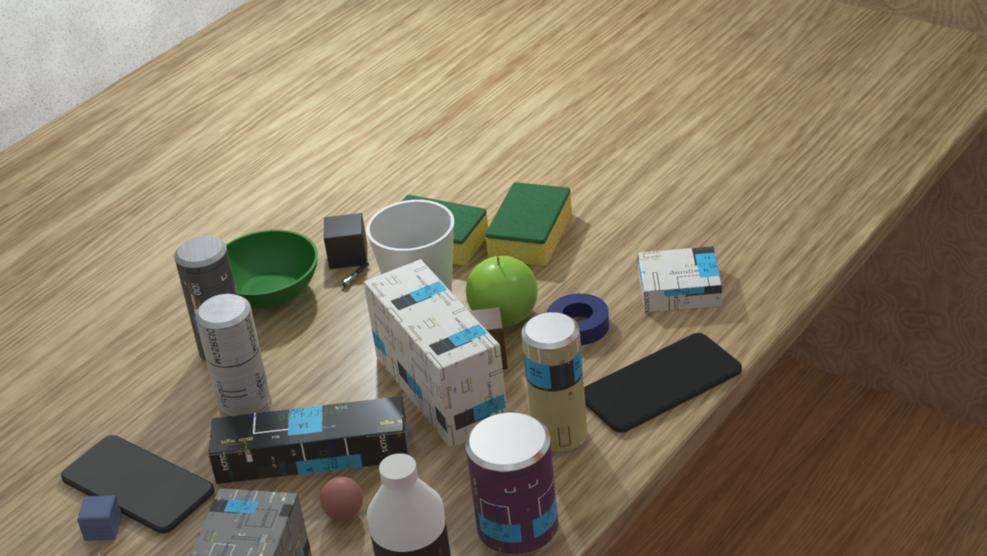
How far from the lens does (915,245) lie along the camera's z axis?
2385mm

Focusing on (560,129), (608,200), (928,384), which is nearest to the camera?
(608,200)

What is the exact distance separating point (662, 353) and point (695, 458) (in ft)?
2.812

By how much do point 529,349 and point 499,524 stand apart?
0.163 metres

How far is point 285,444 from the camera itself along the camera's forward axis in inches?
61.63

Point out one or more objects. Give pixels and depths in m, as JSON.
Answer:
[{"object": "can", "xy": [512, 483], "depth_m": 1.421}]

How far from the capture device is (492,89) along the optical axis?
2140 mm

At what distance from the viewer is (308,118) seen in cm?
212.6

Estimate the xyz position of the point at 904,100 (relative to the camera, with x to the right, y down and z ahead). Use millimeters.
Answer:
(501, -216, 2027)

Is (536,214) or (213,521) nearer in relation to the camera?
(213,521)

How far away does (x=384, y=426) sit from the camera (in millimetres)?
1572

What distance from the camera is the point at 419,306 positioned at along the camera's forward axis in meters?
1.620

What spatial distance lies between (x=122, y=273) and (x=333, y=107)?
15.61 inches

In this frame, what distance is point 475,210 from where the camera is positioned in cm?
185.8

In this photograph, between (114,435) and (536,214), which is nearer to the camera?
(114,435)

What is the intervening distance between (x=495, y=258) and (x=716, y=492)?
84.8 centimetres

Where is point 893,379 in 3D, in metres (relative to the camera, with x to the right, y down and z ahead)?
(0.614, 0.156, 2.550)

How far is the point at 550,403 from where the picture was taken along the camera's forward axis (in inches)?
60.57
